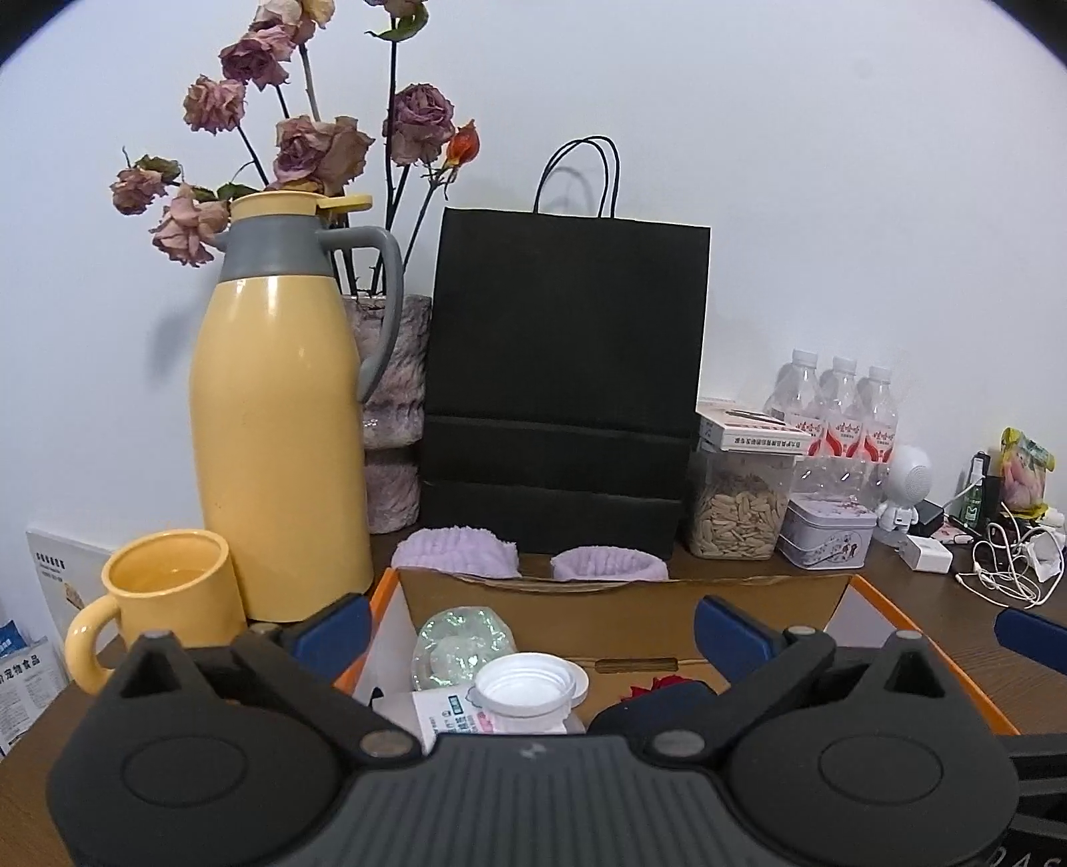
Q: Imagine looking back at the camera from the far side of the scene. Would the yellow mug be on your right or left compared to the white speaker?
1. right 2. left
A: 1
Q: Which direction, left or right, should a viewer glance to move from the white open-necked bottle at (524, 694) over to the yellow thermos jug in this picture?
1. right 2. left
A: 2
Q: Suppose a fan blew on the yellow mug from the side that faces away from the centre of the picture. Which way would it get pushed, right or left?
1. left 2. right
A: 2
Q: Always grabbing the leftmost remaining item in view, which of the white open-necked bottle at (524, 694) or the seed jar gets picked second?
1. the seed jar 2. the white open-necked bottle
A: 1
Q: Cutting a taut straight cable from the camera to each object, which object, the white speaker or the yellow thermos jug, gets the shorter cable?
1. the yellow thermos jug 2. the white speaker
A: 1
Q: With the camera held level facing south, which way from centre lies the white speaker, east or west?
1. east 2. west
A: 2
